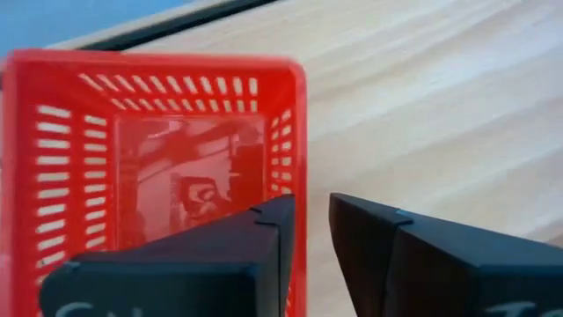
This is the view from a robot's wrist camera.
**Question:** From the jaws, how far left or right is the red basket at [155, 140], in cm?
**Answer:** 8.7 centimetres to the left to line up with the red basket at [155, 140].

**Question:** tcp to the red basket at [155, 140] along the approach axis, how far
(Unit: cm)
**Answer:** 6.7 centimetres forward.

